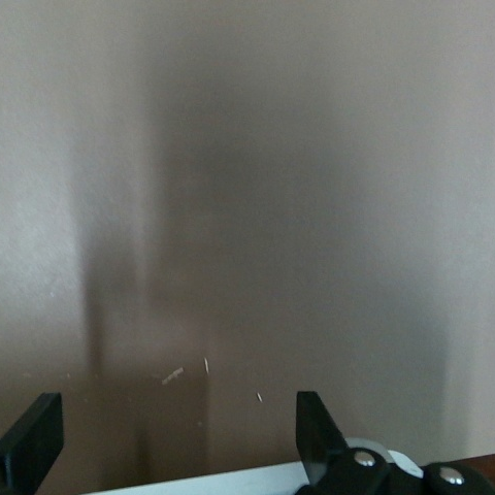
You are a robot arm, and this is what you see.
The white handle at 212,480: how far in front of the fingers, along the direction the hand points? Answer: 1.9 cm
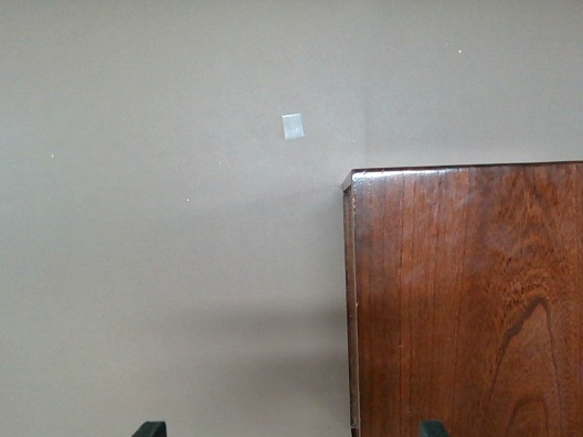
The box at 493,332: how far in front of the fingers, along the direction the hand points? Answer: 20.5 cm
